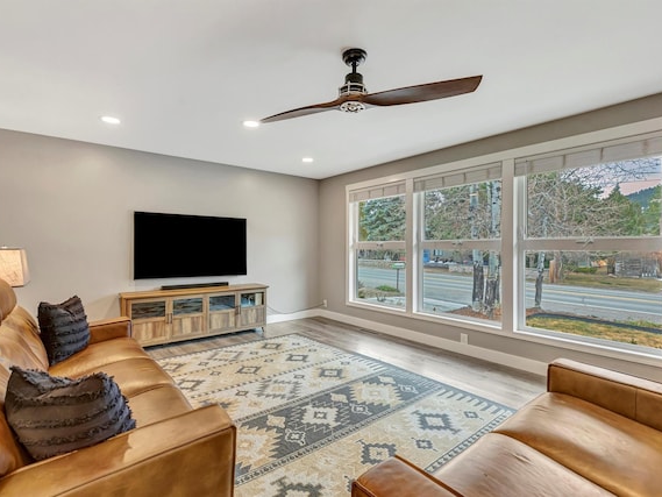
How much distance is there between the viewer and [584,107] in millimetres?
2863

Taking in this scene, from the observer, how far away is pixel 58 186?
3.56 m

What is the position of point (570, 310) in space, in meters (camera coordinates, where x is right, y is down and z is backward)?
(2.19, 0.57, -3.19)

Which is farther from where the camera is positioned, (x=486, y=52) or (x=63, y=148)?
(x=63, y=148)

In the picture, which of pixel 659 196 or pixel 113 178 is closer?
pixel 659 196

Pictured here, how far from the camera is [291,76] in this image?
2304 mm

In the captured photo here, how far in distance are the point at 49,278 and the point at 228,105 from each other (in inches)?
107

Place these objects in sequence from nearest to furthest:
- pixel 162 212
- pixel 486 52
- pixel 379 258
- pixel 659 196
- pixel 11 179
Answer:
pixel 486 52, pixel 659 196, pixel 11 179, pixel 162 212, pixel 379 258

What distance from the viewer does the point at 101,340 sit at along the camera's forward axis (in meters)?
2.55

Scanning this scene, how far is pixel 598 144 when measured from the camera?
292 cm

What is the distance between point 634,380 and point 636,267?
1.65 m

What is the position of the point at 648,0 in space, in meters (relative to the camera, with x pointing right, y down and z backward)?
(1.47, -1.15, -1.63)

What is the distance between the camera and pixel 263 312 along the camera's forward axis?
4.70 m

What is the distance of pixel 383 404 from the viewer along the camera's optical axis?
257cm

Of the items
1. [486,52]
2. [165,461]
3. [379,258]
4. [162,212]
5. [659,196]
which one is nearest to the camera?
[165,461]

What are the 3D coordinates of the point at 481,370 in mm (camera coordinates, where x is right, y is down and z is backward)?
(1419, 1160, -3280)

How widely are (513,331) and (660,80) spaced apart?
2254 millimetres

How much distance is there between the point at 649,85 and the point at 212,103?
3218mm

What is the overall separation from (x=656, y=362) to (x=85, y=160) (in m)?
5.60

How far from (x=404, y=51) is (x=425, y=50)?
0.12 m

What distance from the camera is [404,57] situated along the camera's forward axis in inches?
82.6

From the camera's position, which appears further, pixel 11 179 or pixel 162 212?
pixel 162 212

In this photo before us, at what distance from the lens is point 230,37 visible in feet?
6.19
